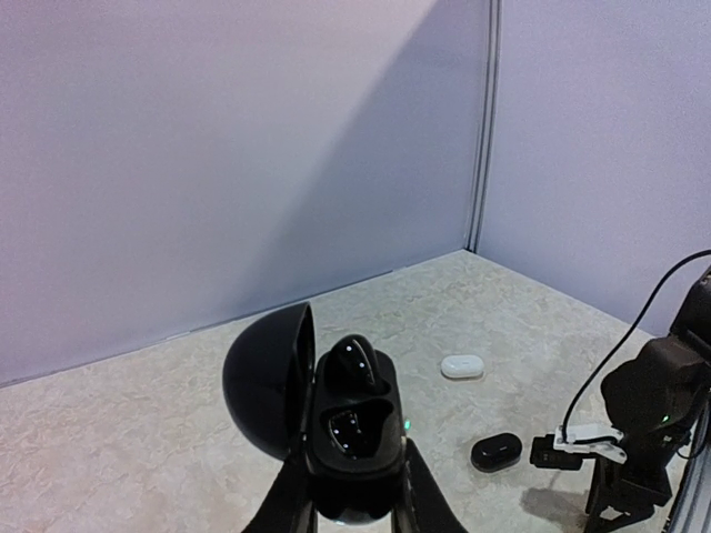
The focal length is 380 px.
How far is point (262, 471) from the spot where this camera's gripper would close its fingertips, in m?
0.353

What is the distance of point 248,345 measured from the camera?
0.075 meters

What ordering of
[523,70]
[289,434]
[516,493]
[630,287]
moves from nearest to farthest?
[289,434], [516,493], [630,287], [523,70]

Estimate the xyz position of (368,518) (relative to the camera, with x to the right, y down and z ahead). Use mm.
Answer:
(3, 51, 63)

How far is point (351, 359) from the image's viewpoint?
0.082m

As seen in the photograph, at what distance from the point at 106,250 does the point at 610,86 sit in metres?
1.015

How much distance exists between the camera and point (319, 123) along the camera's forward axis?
64.6cm

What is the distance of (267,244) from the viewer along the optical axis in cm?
67.1

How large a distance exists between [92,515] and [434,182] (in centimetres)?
90.3

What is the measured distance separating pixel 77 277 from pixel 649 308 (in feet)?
3.613

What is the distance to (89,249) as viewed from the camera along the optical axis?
47.5 centimetres

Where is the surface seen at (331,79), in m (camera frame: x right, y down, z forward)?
(-0.037, -0.328, 0.628)

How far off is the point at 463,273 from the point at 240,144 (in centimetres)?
57.9

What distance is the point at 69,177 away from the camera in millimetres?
425

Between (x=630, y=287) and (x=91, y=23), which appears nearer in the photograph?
(x=91, y=23)

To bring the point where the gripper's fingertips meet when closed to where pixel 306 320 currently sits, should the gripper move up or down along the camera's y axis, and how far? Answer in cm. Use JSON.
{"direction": "up", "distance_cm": 3.9}

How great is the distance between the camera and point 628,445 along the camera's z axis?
0.250 metres

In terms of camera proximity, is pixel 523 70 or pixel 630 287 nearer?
pixel 630 287

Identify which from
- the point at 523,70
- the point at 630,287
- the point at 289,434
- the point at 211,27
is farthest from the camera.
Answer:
the point at 523,70

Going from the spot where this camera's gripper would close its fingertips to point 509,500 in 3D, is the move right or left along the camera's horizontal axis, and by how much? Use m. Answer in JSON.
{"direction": "right", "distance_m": 0.174}

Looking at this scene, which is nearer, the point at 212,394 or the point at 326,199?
the point at 212,394

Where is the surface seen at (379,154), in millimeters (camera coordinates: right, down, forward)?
(56, -219, 755)

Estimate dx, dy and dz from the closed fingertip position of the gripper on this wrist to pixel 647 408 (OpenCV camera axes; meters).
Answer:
(0.207, 0.050, 0.104)

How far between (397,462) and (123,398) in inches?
21.06

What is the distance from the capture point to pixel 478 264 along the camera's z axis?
3.014 ft

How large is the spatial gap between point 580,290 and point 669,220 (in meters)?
0.285

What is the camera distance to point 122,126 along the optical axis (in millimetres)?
449
